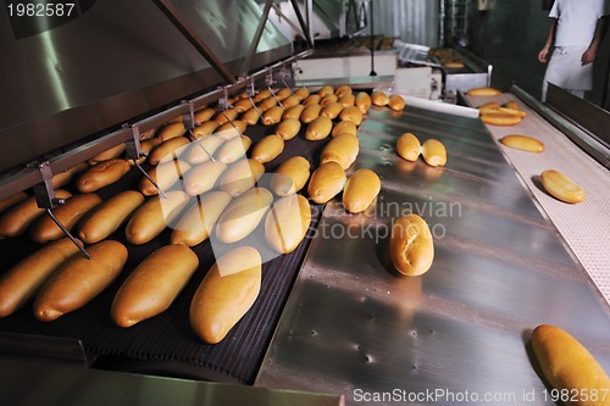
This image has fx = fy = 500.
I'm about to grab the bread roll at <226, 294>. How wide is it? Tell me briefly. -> It's about 8.3 centimetres across.
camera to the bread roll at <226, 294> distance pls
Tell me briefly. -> It's roughly 75.5 centimetres from the lens.
